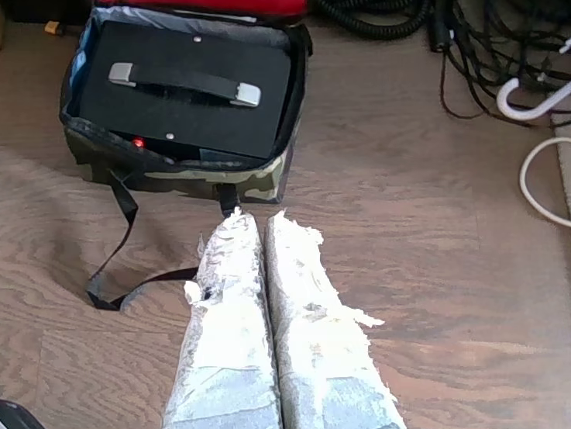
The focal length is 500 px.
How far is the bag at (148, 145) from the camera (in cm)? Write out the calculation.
Physical size: about 28.6 cm
Edges: (68, 145), (293, 145)
Size in the image = 293 - 68 = 225 px
Distance from the camera = focal length * physical size / size in the image = 500 * 28.6 / 225 = 63.6 cm
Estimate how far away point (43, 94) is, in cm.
81.0
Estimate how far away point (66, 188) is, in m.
0.761
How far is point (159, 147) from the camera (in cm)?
62.8
